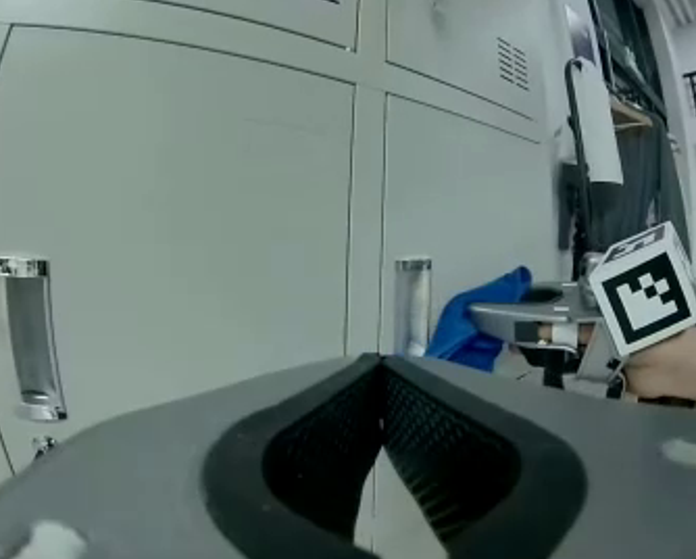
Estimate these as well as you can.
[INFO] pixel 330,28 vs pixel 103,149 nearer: pixel 103,149
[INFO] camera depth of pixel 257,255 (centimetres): 21.3
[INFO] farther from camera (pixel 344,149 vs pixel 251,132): pixel 344,149
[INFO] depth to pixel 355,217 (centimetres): 24.2
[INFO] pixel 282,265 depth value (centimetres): 22.3
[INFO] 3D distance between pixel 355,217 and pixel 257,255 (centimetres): 8.0
